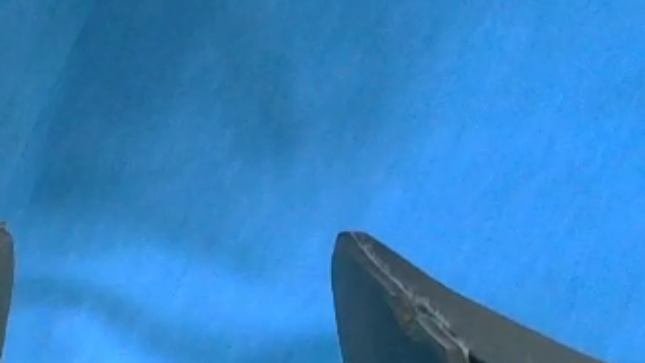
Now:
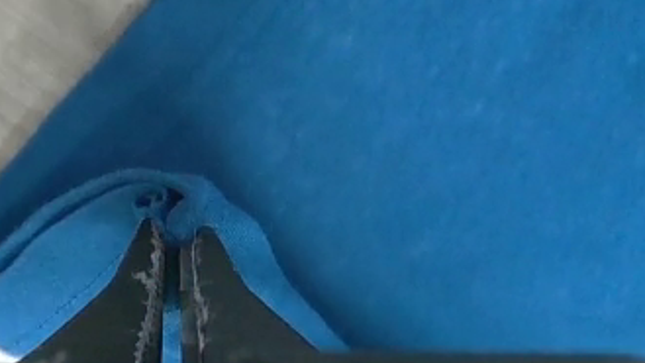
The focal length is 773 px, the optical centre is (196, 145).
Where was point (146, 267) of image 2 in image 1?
on the gripper
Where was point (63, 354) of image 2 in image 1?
on the gripper
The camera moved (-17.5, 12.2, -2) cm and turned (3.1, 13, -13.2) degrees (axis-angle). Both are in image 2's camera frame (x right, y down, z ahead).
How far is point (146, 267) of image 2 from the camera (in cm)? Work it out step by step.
In image 1: it moves with the camera, so can't triangulate
Depth by eye ≈ 11.8 cm
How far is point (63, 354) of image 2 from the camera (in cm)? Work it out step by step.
In image 1: it moves with the camera, so can't triangulate
Depth by eye ≈ 8.5 cm
